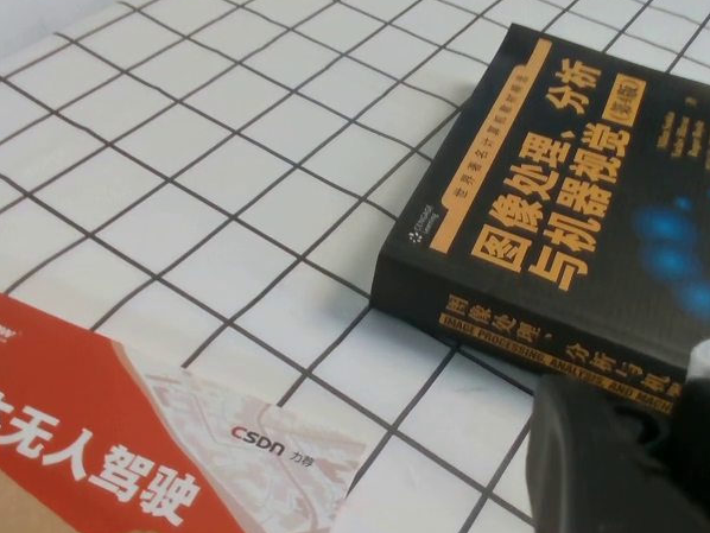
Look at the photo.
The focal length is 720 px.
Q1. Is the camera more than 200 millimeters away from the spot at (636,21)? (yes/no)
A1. Yes

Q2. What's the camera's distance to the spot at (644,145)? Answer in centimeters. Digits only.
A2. 32.4

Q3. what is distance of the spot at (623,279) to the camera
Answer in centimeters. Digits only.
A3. 26.8

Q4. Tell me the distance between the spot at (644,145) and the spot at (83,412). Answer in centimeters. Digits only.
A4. 25.5

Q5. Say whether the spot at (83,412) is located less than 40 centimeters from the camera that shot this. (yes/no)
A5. Yes

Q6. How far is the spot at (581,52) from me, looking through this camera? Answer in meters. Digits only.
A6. 0.369

